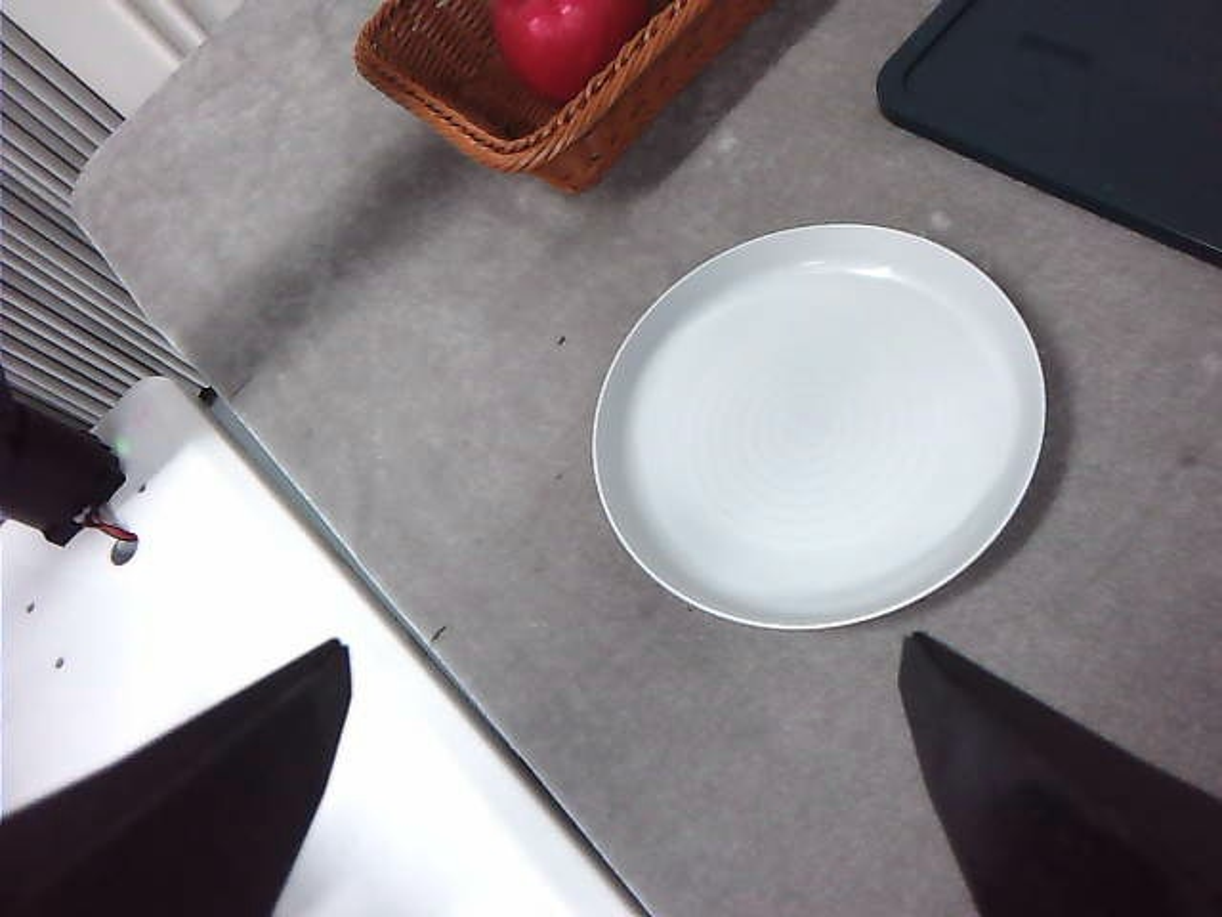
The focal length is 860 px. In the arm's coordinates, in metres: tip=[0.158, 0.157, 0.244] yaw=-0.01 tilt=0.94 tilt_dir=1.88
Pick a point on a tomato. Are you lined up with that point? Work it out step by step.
Tomato: pixel (566, 35)
Going straight down, the gripper lands at: (871, 829)
Error right in the image ≈ -0.097 m
Error up in the image ≈ 0.374 m
Image right, in the arm's axes = (cos(yaw), sin(yaw)) = (cos(-0.01), sin(-0.01)) = (1.000, -0.010)
Image up, in the arm's axes = (-sin(yaw), cos(yaw)) = (0.010, 1.000)
Move = error right × image right + error up × image up = -0.097 × (1.000, -0.010) + 0.374 × (0.010, 1.000) = (-0.093, 0.375) m
Goal = tip + move = (0.158, 0.157) + (-0.093, 0.375) = (0.065, 0.532) m
Distance to move = √((-0.093)² + 0.375²) = 0.386 m
Lined up (within 0.02 m)? 0.386 ≥ 0.02, so no
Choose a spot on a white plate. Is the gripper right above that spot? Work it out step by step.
White plate: pixel (821, 423)
Going straight down, the gripper lands at: (871, 829)
Error right in the image ≈ 0.001 m
Error up in the image ≈ 0.159 m
Image right, in the arm's axes = (cos(yaw), sin(yaw)) = (cos(-0.01), sin(-0.01)) = (1.000, -0.010)
Image up, in the arm's axes = (-sin(yaw), cos(yaw)) = (0.010, 1.000)
Move = error right × image right + error up × image up = 0.001 × (1.000, -0.010) + 0.159 × (0.010, 1.000) = (0.003, 0.159) m
Goal = tip + move = (0.158, 0.157) + (0.003, 0.159) = (0.161, 0.316) m
Distance to move = √(0.003² + 0.159²) = 0.159 m
Lined up (within 0.02 m)? 0.159 ≥ 0.02, so no
